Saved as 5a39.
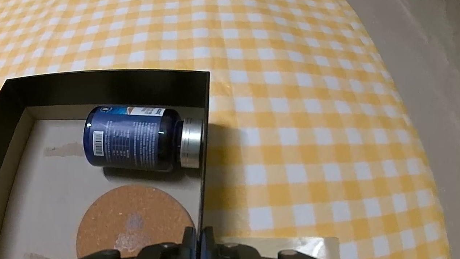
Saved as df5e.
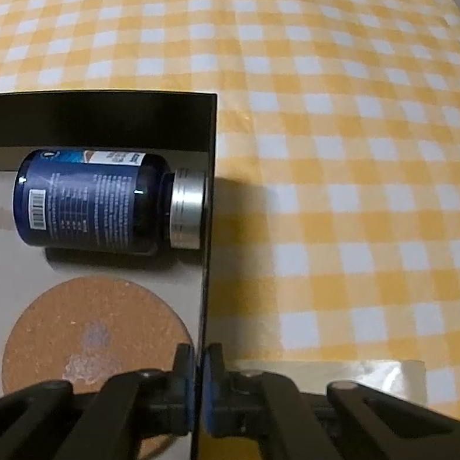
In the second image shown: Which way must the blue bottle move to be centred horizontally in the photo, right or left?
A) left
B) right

B

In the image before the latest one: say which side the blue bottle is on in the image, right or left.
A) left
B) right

A

